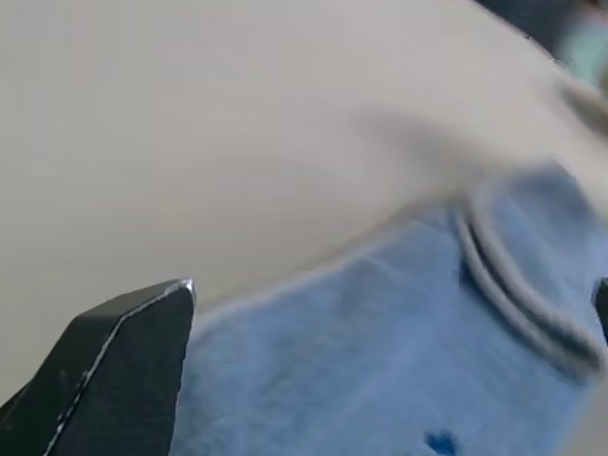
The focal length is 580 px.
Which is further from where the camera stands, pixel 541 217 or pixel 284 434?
pixel 541 217

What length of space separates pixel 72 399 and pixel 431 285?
0.205m

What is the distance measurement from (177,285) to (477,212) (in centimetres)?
20.8

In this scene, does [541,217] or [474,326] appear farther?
[541,217]

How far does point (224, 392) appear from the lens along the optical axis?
0.169m

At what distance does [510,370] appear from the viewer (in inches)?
9.09

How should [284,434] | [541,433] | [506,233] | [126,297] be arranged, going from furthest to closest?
[506,233]
[541,433]
[284,434]
[126,297]

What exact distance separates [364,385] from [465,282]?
0.301ft

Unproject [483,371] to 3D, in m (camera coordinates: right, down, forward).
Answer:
(0.071, 0.058, 0.222)

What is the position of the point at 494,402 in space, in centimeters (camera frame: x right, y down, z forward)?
(7.3, 6.7, 21.3)

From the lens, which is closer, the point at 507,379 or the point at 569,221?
the point at 507,379

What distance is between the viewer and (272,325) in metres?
0.199

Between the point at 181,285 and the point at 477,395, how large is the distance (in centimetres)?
15.2

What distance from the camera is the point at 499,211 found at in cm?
28.6

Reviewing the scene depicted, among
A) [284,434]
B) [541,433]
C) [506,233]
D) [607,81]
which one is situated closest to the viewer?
[284,434]

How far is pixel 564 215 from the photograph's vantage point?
337 millimetres

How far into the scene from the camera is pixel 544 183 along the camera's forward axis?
340 millimetres

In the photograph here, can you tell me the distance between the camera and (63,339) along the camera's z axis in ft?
0.240

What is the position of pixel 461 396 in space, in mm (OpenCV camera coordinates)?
(58, 63, 207)

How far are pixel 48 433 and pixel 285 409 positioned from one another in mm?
121

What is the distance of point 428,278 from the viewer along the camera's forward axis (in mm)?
253

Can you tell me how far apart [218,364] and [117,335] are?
107mm

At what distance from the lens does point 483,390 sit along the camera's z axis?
21.5 centimetres
